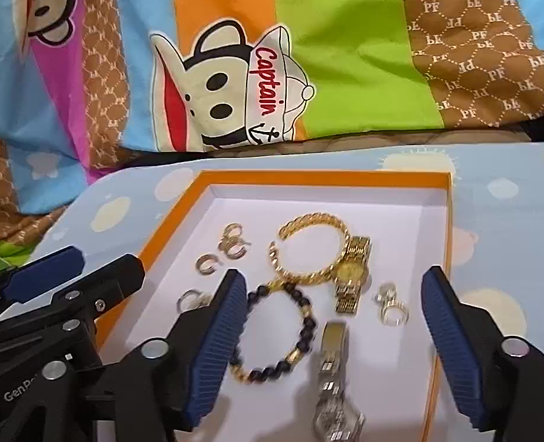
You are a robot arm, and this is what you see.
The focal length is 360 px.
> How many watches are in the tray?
There are two watches in the tray.
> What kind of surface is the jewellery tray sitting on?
It's sitting on a pale blue fabric with light polka dots.
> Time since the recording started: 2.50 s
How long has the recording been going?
The recording has been going for 2.50 s.
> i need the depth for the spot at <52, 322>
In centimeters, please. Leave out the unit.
10.8
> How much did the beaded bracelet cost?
I can't tell its price from the photo.
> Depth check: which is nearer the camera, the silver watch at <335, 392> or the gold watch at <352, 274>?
silver watch
